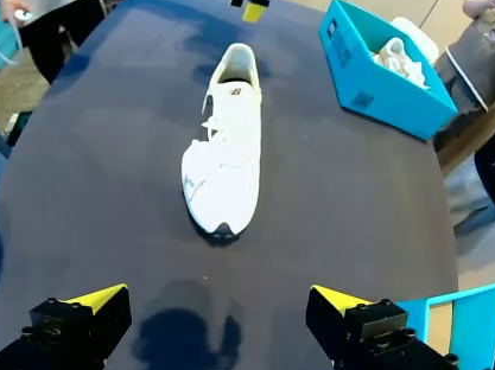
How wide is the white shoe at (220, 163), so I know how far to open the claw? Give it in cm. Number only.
8.8
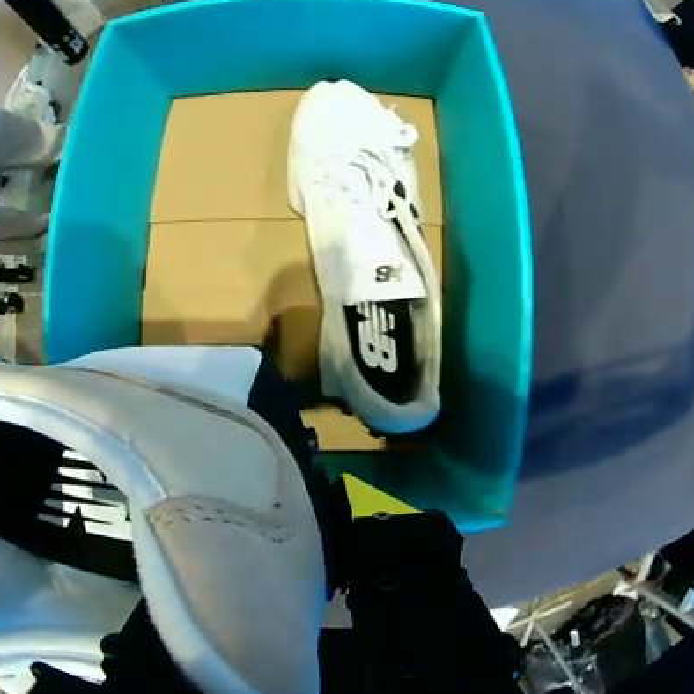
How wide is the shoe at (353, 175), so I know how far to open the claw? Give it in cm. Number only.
7.4
